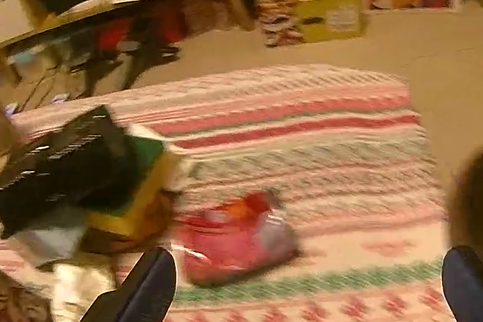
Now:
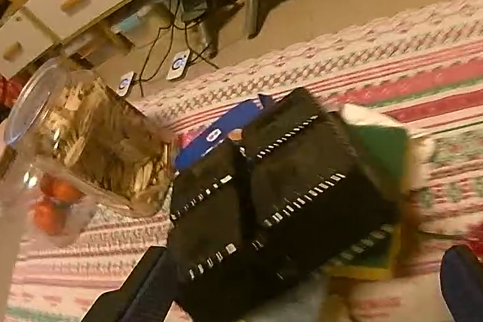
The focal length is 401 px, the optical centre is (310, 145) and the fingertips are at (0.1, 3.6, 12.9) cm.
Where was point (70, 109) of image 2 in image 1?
out of view
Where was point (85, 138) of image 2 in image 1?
out of view
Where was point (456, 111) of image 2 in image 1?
[221, 145]
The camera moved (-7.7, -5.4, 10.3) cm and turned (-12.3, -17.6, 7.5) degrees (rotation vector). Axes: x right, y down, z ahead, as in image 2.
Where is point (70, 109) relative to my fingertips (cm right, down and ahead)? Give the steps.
Same point in image 1: out of view, so can't triangulate
Depth ≈ 27.4 cm
Right of the camera ≈ -18.8 cm
Down from the camera ≈ -2.9 cm
From the fingertips = (right, down, depth) - fingertips = (-18.8, -2.9, 27.4) - (0.1, 3.6, 12.9) = (-18.9, -6.5, 14.5) cm
Would the fingertips close on that exact spot? no
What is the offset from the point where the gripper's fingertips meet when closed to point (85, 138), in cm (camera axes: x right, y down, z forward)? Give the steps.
Same point in image 1: out of view, so can't triangulate
Depth ≈ 27.5 cm
Right of the camera ≈ -17.3 cm
Down from the camera ≈ -0.5 cm
From the fingertips = (right, down, depth) - fingertips = (-17.3, -0.5, 27.5) - (0.1, 3.6, 12.9) = (-17.4, -4.1, 14.6) cm
Would the fingertips close on that exact spot? no
